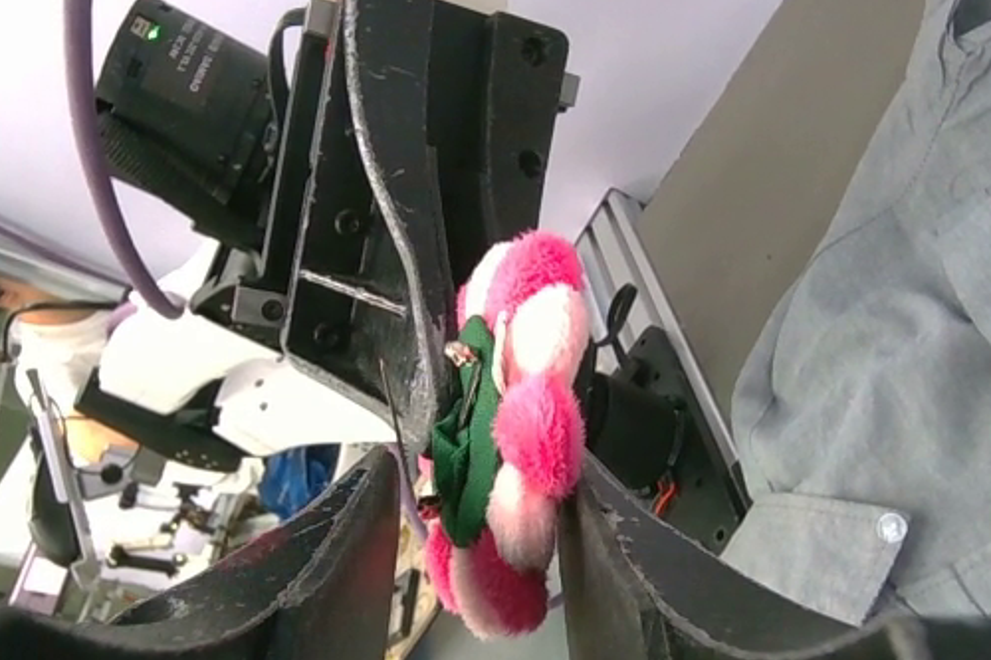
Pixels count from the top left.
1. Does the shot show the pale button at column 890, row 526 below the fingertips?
Yes.
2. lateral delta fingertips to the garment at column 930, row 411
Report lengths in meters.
Approximately 0.182 m right.
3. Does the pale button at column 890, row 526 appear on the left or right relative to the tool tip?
Hmm, right.
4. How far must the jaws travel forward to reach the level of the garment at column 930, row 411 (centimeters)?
10.4 cm ahead.
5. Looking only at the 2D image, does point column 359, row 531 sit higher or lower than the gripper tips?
In the 2D image, point column 359, row 531 appears lower than the gripper tips.
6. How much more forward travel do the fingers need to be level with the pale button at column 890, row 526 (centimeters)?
I'd say 6.4 cm.
